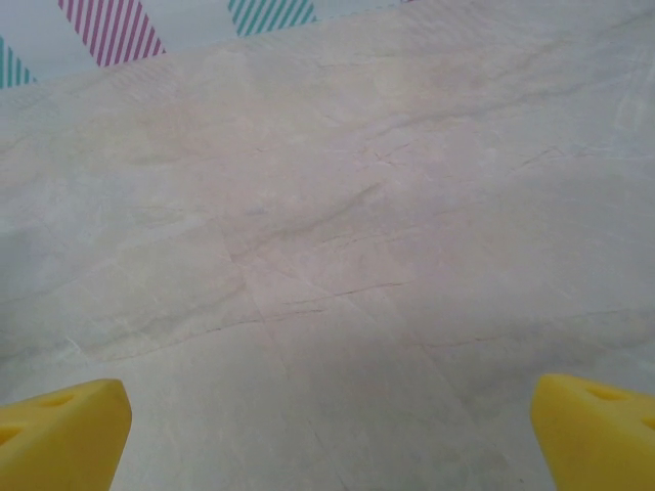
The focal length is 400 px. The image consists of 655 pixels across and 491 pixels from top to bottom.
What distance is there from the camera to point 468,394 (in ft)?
0.513

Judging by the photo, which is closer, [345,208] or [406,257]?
[406,257]

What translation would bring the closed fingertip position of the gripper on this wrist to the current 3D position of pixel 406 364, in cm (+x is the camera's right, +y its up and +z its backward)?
(3.4, -1.4, -7.6)

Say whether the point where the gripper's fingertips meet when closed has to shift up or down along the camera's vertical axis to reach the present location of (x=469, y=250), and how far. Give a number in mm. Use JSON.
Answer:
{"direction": "up", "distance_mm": 34}

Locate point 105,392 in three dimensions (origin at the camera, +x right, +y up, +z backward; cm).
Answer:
(-4.7, -3.1, -8.6)

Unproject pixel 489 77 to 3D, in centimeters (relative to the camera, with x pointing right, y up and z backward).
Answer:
(11.7, 11.9, -27.9)

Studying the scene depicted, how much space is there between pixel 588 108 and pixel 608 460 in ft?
0.771

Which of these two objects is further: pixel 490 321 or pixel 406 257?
pixel 406 257

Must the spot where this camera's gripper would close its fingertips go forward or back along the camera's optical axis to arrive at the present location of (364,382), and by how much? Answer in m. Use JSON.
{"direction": "forward", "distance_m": 0.075}

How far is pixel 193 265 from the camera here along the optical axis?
229 mm

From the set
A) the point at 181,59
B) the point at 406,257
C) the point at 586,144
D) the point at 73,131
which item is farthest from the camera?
the point at 181,59

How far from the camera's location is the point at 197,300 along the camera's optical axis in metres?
0.214

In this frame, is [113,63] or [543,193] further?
[113,63]

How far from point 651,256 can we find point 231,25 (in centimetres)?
42.4

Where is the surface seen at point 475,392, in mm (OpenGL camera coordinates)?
(60, -57, -156)

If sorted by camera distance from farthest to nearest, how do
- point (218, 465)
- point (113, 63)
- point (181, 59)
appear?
point (113, 63)
point (181, 59)
point (218, 465)

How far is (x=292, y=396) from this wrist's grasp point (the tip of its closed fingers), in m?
0.084

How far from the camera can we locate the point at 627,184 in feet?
0.656

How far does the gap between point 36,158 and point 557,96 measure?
0.411 m

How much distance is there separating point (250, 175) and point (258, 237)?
0.188 ft

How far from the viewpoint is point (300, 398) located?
0.556ft

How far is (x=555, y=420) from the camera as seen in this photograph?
8.5 centimetres

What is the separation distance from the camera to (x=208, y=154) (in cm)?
29.5

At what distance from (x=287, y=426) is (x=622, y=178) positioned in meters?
0.203

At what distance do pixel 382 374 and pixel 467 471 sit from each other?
46 mm

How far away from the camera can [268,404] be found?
0.171 m

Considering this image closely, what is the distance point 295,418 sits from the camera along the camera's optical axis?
0.165 meters
